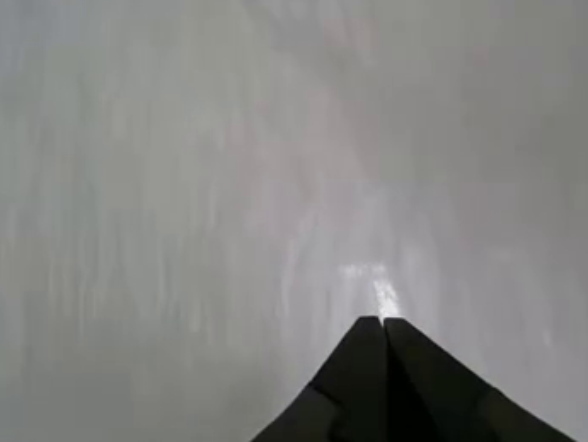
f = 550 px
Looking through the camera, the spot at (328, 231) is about 0.200 m away.
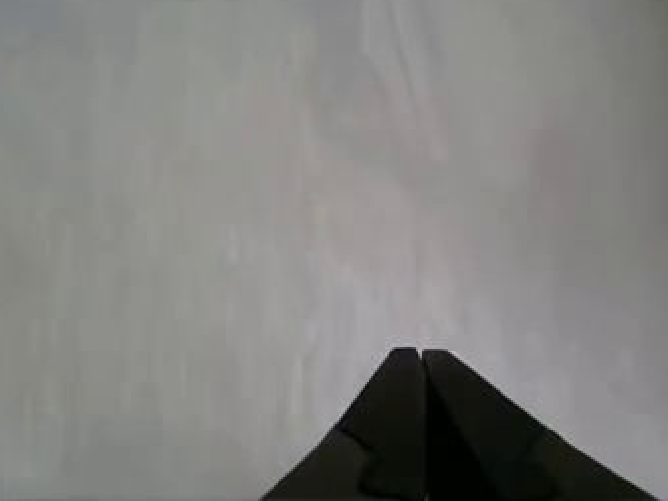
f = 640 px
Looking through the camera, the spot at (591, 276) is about 0.270 m away.
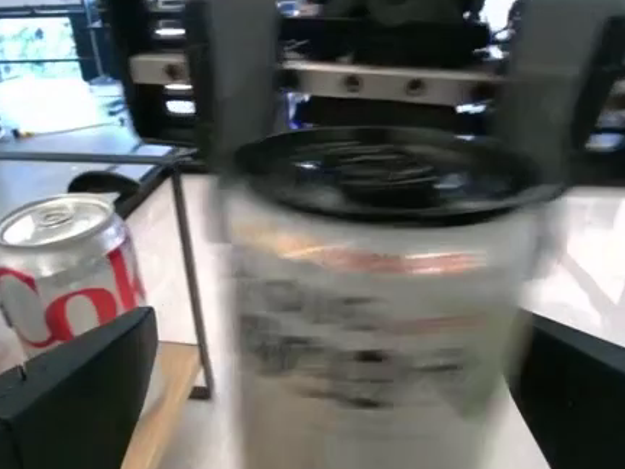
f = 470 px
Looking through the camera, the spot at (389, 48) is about 0.151 m away.
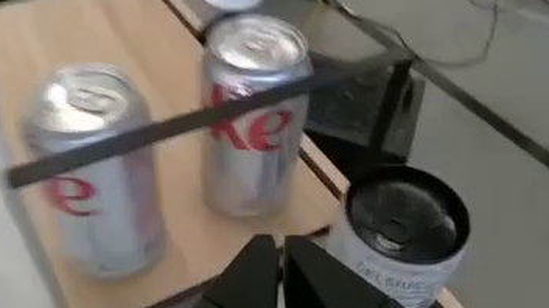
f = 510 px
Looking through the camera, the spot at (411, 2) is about 2.482 m away.
